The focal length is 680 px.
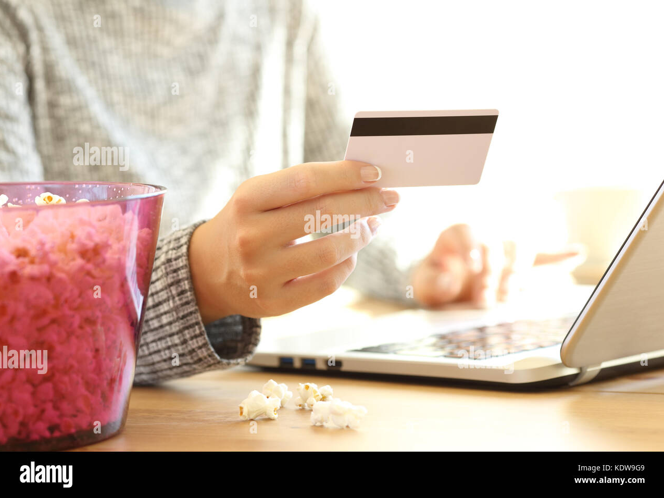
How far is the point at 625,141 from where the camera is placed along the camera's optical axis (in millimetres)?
2492

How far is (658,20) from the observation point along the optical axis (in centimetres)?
228

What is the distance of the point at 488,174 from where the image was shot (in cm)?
289

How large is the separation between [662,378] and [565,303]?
1.13ft

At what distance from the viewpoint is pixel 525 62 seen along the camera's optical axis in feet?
8.91

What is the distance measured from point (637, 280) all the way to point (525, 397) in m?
0.13

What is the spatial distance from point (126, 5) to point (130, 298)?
906 mm

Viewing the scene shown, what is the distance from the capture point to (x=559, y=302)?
1.01 metres

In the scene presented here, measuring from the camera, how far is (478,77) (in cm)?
287

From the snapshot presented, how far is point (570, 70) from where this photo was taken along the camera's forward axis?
2.58m

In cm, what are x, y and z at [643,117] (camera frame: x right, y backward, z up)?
(113, -246, 48)

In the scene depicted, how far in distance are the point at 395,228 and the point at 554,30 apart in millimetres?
1643

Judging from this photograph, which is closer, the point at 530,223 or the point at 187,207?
the point at 187,207

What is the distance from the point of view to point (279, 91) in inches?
60.2

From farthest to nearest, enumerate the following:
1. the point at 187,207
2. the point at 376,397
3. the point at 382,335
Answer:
the point at 187,207 → the point at 382,335 → the point at 376,397

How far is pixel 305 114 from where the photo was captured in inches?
62.8

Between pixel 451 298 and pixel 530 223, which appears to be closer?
pixel 451 298

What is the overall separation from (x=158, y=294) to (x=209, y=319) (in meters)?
0.06

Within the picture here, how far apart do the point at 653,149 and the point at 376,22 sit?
1.34m

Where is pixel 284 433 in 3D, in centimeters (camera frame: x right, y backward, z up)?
(-3, -49, -13)

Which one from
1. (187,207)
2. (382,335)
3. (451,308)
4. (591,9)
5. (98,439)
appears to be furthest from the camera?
(591,9)

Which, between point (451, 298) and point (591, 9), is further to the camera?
point (591, 9)

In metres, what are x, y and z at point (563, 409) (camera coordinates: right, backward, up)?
(0.18, -0.53, -0.13)
